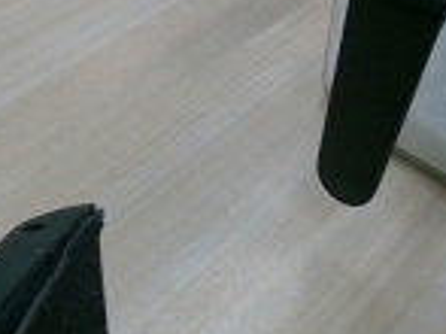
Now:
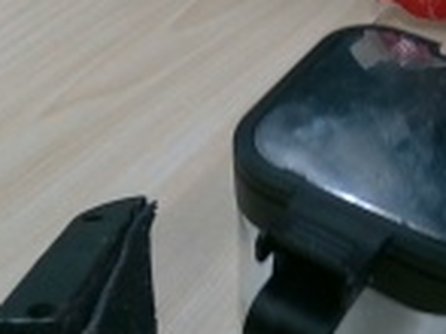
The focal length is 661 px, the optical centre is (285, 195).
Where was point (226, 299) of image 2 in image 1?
[307, 71]
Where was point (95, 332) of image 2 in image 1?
on the gripper
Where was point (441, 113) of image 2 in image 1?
out of view
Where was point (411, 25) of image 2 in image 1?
out of view
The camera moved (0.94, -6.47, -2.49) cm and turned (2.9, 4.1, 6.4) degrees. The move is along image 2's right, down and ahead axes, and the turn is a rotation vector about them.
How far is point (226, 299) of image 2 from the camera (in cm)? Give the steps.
In image 1: (307, 71)
Lens distortion: small
Without the rotation = (307, 71) rotated by (-2.9, -4.1, -6.4) degrees = (248, 106)
Disparity in y = 106 - 299 = -193 px
Pixels from centre = 106 - 195 = -89 px
Depth = (focal length * move down - pixels from centre * move ahead) / disparity = (661 * (-6.47) - (-89) * (-2.49)) / (-193) = (-4276.67 - 221.61) / (-193) = -4498.28 / (-193) = 23.3 cm
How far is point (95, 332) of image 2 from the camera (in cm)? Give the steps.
In image 1: it moves with the camera, so can't triangulate
Depth: about 7.6 cm
